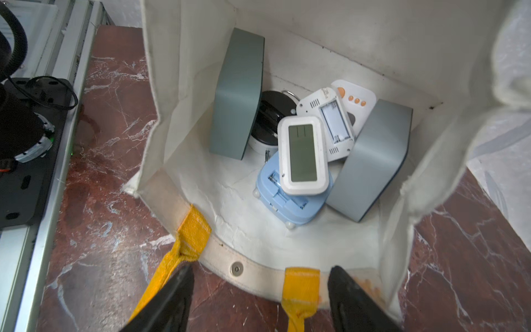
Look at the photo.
[request] can u tell if the white digital alarm clock at (x=303, y=164) is left or right of gripper
1. left
2. right
[reply] 2
[request] Is the light blue alarm clock at (x=296, y=210) right of the gripper or left of it?
1. right
2. left
[reply] 1
[request] How much lateral travel brings the tool tip in line with the canvas bag at (x=319, y=46)?
1. right by 0.07 meters
2. left by 0.07 meters
[reply] 1
[request] Which one, up or down in the camera frame, makes the tool point straight at the canvas bag at (x=319, y=46)?
1. up
2. down
[reply] 1
